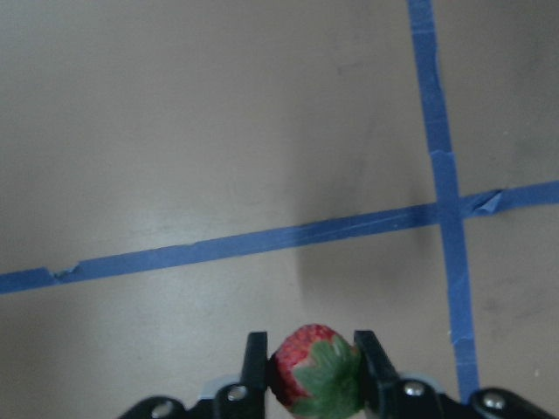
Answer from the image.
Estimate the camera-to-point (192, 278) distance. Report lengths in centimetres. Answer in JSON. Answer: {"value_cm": 19.4}
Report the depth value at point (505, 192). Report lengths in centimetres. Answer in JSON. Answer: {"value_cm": 17.9}
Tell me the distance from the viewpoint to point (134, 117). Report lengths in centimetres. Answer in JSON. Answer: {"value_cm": 18.3}
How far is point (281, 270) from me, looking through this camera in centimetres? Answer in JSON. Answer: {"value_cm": 19.1}
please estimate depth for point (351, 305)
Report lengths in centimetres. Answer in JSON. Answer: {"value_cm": 19.2}
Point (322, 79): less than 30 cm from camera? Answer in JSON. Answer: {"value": true}
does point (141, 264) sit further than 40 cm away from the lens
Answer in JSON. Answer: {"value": false}
